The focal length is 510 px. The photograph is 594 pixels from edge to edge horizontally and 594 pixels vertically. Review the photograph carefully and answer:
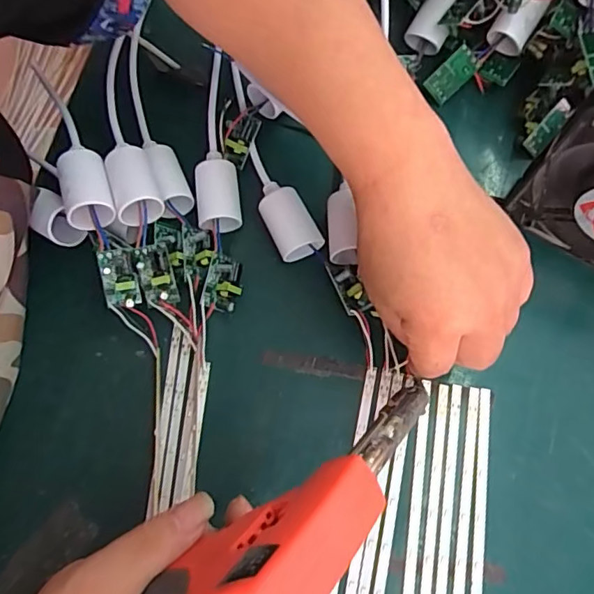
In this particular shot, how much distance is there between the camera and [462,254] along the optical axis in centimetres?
24.8

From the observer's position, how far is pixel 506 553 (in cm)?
29.9

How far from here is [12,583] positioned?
29.5 centimetres

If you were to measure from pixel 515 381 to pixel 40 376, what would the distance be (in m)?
0.300

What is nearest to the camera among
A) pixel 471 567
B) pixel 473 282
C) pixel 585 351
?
pixel 473 282

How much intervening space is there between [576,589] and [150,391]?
27.6 cm

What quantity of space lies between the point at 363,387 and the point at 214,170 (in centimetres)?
17.3

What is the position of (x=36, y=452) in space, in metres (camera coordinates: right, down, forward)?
(-0.157, 0.094, 0.311)

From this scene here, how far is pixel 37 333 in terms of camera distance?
330 mm

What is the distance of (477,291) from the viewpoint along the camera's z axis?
248 mm

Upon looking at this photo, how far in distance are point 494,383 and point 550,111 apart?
194 mm

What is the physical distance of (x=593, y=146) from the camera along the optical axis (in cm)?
27.5

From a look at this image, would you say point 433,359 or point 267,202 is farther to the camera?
point 267,202

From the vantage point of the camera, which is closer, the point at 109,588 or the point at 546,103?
the point at 109,588

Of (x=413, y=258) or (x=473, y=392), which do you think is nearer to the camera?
(x=413, y=258)

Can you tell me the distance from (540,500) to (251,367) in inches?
7.57

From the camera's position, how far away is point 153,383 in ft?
1.073

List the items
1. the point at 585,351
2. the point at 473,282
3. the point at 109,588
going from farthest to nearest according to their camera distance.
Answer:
the point at 585,351 → the point at 473,282 → the point at 109,588

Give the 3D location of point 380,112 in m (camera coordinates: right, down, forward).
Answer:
(0.040, -0.088, 0.246)

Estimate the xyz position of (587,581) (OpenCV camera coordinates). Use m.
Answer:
(0.167, 0.163, 0.296)

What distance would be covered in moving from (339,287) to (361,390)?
67 millimetres

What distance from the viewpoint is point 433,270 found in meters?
0.246

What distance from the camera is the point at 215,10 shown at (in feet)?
0.905
